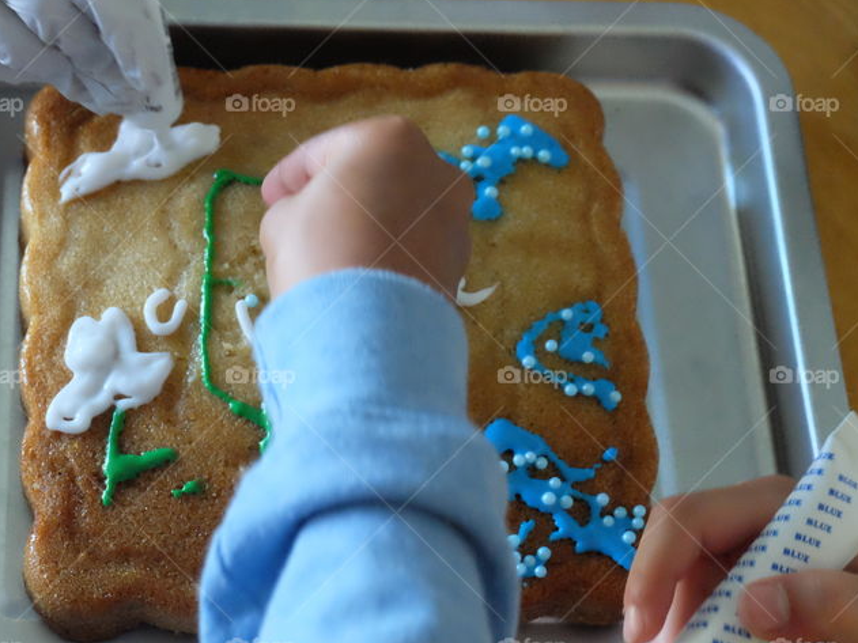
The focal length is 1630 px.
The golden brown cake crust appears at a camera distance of 0.522 meters.
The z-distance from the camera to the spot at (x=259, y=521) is 0.402 meters.
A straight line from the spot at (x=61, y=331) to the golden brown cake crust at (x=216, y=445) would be 0.064 meters long.
